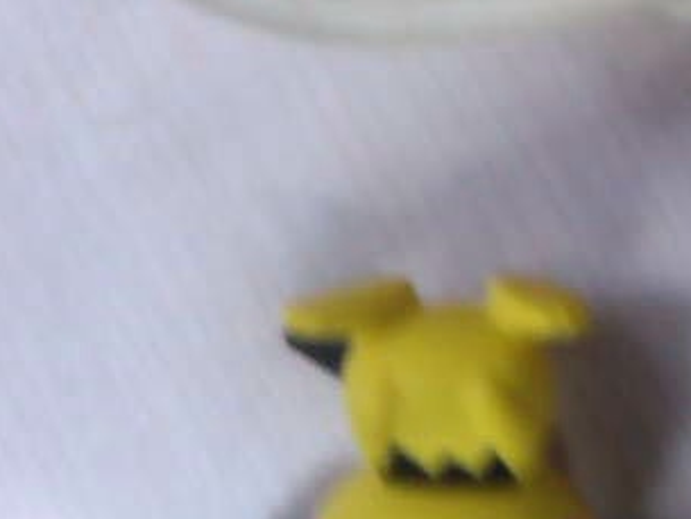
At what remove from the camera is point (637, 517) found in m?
0.131

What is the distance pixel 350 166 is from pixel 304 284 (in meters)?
0.017

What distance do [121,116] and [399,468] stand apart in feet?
0.193

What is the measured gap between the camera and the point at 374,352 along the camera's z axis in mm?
115

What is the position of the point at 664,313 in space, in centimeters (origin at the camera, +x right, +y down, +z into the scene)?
(4.0, 0.7, 12.6)

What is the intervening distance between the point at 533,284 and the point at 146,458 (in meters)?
0.062

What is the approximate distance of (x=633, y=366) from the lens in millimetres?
128

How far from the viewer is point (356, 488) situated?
11.8 centimetres

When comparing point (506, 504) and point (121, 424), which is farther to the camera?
point (121, 424)

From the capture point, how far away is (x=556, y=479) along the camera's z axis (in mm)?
116

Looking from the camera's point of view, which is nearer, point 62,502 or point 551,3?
point 551,3

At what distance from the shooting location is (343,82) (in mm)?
131

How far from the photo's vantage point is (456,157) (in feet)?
0.423

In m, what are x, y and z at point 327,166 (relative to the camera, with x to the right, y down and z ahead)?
(-0.002, -0.012, 0.133)

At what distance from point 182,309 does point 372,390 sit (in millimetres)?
37

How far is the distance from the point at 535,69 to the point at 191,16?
0.044 m

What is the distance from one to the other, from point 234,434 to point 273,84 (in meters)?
0.046

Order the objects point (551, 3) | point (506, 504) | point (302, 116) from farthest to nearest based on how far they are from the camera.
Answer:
point (302, 116) → point (506, 504) → point (551, 3)

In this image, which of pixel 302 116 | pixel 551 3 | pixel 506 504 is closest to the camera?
pixel 551 3

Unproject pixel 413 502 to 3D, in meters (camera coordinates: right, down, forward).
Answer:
(0.007, 0.026, 0.113)

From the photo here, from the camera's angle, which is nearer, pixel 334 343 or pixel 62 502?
pixel 334 343

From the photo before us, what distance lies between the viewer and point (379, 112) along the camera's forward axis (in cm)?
13.0

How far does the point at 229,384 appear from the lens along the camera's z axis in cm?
14.1
